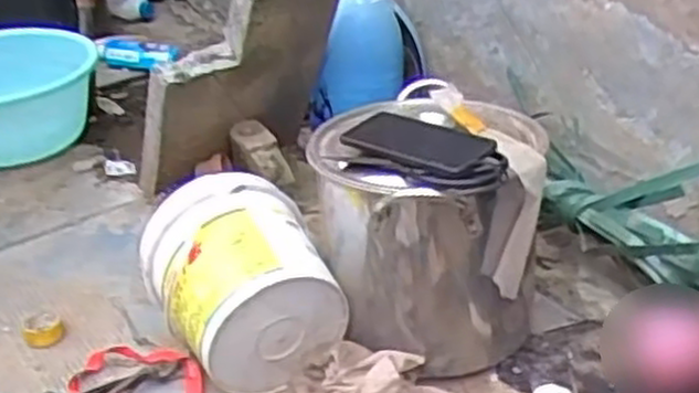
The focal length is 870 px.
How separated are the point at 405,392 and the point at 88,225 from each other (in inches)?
22.89

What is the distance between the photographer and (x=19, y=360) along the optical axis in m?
1.03

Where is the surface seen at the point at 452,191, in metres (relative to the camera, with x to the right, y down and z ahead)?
(0.101, -0.005, 0.849)

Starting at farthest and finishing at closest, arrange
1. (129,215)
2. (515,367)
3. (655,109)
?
1. (129,215)
2. (655,109)
3. (515,367)

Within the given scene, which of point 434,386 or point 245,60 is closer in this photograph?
point 434,386

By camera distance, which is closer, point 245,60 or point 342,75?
point 245,60

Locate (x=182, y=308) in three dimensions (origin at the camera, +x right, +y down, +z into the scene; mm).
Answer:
(-179, 120, 931)

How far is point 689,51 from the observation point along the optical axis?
103.5 cm

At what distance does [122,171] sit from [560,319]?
0.71 meters

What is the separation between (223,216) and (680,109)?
584mm

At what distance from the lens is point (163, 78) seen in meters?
1.14

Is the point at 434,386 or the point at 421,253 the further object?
the point at 421,253

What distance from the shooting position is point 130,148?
1.47m

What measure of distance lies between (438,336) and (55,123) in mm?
715

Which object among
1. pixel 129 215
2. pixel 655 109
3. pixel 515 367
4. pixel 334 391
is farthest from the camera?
pixel 129 215

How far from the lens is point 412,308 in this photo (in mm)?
1033

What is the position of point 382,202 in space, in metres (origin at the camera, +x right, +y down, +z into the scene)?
(0.033, 0.006, 0.864)

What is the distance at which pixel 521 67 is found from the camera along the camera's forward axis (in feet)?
4.12

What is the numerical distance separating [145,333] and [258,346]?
0.21 metres

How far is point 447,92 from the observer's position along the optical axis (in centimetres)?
98.5

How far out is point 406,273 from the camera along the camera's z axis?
116.5 centimetres

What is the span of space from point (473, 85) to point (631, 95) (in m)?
0.28

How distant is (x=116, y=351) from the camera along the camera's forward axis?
1.03 m
